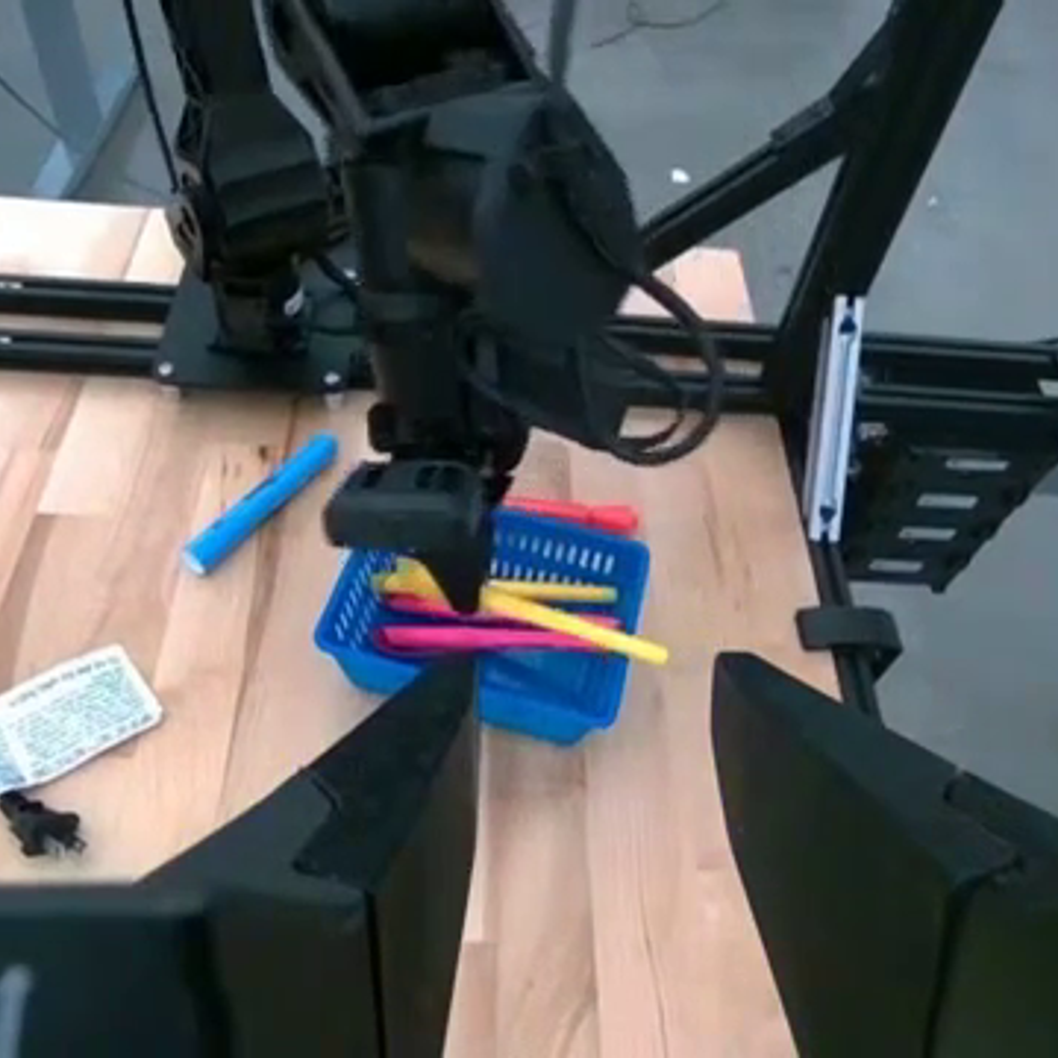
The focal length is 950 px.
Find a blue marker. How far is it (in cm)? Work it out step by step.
Position in the image: (204, 553)
Endpoints: (190, 567), (334, 436)
Apparent size = sqrt((334 - 190)^2 + (567 - 436)^2) = 195 px
Real size: about 12.1 cm
Depth = focal length * real size / apparent size = 950 * 12.1 / 195 = 58.9 cm
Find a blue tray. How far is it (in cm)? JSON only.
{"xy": [551, 689], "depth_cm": 51.0}
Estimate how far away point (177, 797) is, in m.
0.469
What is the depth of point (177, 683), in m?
0.506
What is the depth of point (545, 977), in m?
0.436
